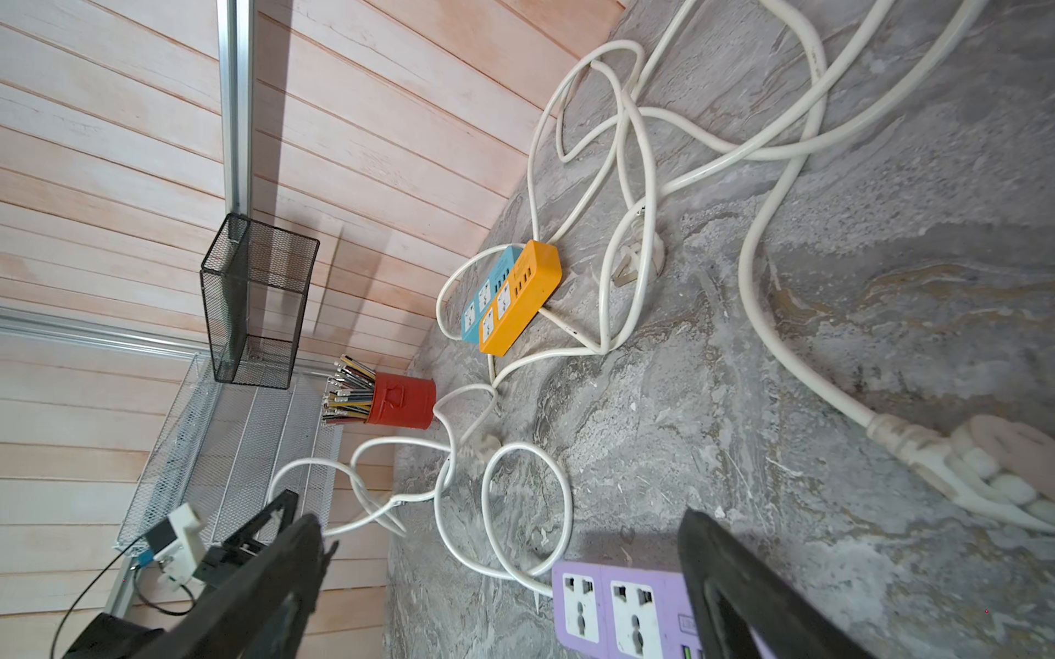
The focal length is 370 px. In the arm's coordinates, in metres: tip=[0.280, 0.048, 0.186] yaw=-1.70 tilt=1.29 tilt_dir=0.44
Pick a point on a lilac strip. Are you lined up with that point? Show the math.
Lilac strip: pixel (617, 610)
Where the gripper would land if lowered straight down: (843, 535)
Offset right in the image ~ -0.122 m
Offset up in the image ~ -0.040 m
Image right, in the arm's axes = (cos(yaw), sin(yaw)) = (cos(-1.70), sin(-1.70)) = (-0.129, -0.992)
Image up, in the arm's axes = (-sin(yaw), cos(yaw)) = (0.992, -0.129)
Move = offset right * image right + offset up * image up = -0.122 * (-0.129, -0.992) + (-0.040) * (0.992, -0.129) = (-0.024, 0.126) m
Target = tip + move = (0.280, 0.048) + (-0.024, 0.126) = (0.256, 0.174) m
Distance to move = sqrt((-0.024)**2 + 0.126**2) = 0.128 m
Lined up (within 0.02 m)? 0.128 >= 0.02, so no
